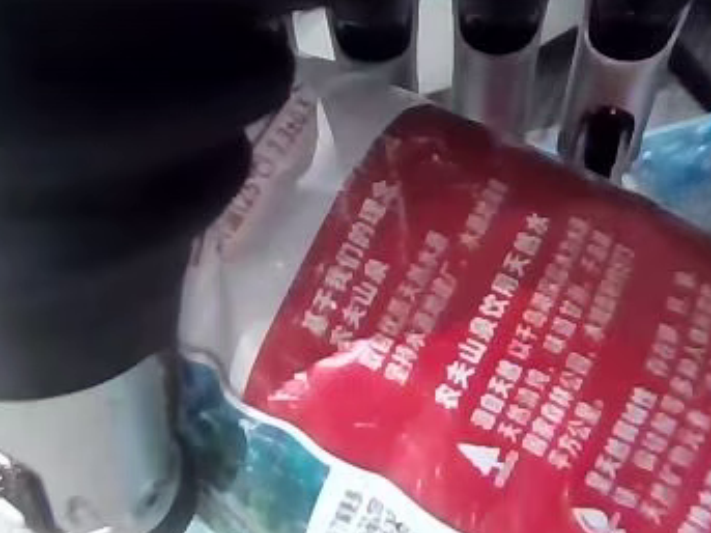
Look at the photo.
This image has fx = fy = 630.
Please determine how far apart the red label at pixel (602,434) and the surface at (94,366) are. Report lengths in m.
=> 0.057 m
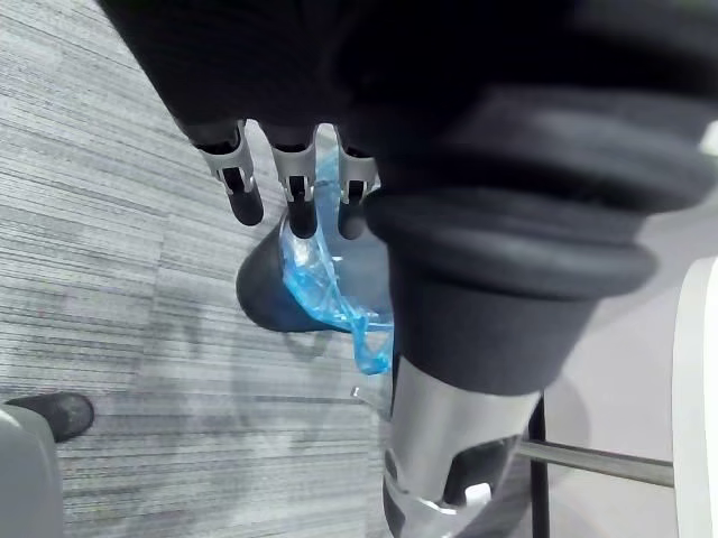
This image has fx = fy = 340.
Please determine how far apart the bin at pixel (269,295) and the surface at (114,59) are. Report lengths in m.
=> 0.452 m
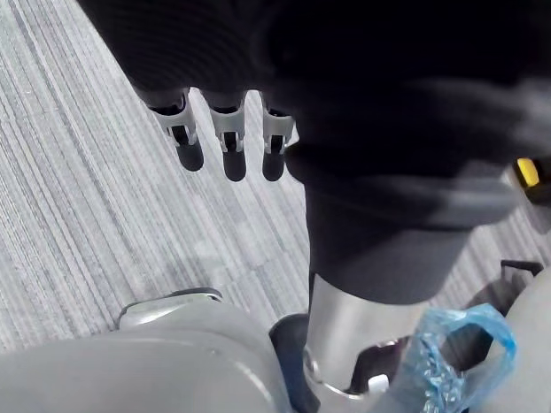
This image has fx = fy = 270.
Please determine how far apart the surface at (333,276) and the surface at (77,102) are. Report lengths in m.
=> 0.633 m
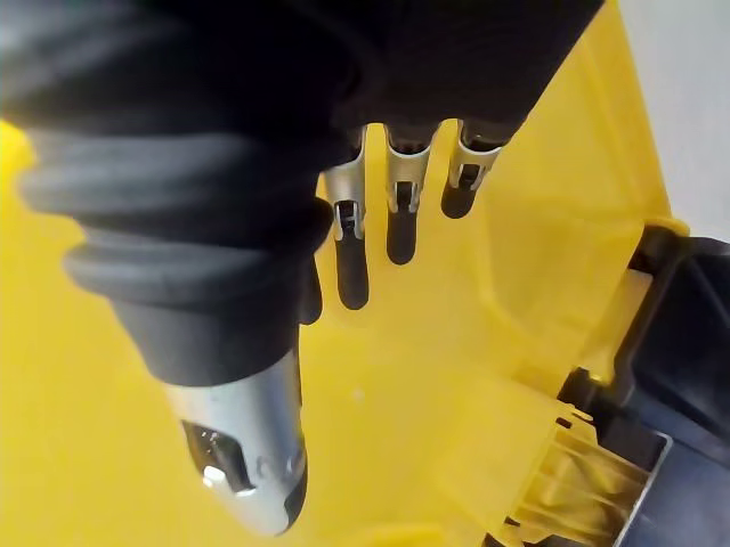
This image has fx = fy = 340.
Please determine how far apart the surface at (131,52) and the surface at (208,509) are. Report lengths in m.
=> 0.147 m
